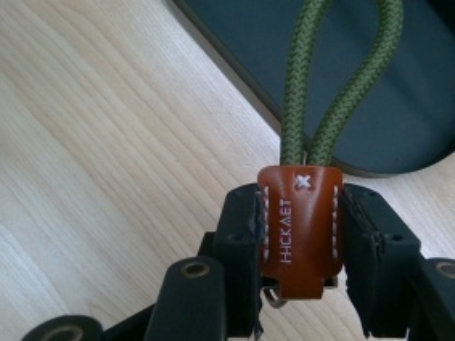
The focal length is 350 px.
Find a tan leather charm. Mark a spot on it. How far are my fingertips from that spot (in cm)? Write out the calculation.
Where the fingertips would meet: at (298, 213), depth ≈ 11.2 cm
Tan leather charm: at (301, 250), depth ≈ 9.7 cm
Forward = object depth − fingertip depth = 9.7 − 11.2 = -1.5 cm
Right of the fingertips ≈ 0.0 cm
Down from the fingertips ≈ 0.9 cm
Total distance = √(forward² + right² + down²) = √((-1.5)² + 0.0² + 0.9²) = 1.7 cm
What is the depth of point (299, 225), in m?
0.097
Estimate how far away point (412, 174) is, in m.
0.253
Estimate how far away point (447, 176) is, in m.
0.254
